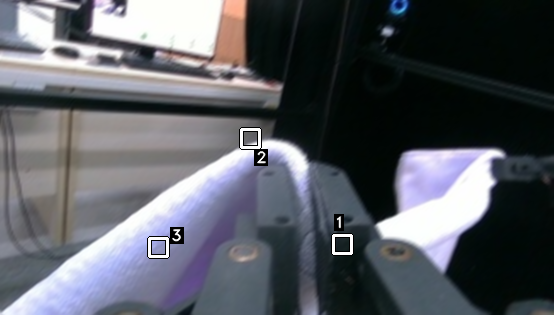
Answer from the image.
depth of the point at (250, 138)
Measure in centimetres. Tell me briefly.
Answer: The point at (250, 138) sits about 199 cm away.
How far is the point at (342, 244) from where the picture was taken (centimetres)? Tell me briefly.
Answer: The point at (342, 244) sits about 8 cm away.
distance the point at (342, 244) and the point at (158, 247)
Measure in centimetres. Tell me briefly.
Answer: That's roughly 5 cm.
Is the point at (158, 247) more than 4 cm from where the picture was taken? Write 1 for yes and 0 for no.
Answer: 1
